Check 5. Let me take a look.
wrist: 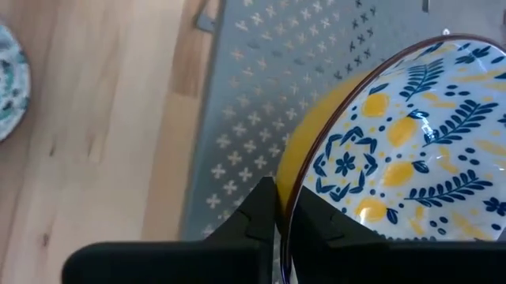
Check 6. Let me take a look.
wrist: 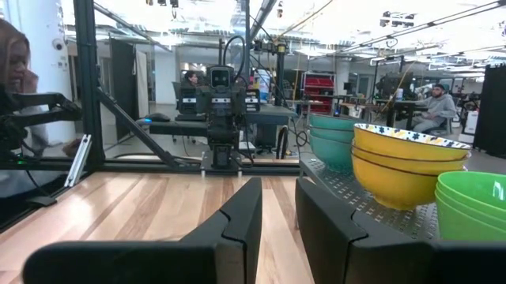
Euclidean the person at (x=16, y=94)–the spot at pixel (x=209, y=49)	4325 millimeters
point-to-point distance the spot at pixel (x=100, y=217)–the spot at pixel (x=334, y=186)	435 millimeters
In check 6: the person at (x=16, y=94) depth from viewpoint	713 millimeters
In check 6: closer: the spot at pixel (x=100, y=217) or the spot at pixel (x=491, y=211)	the spot at pixel (x=491, y=211)
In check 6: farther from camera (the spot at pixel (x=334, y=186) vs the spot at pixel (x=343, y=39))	the spot at pixel (x=343, y=39)
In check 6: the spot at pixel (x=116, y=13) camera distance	4315 millimeters
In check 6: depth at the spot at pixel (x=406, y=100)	4364 millimeters
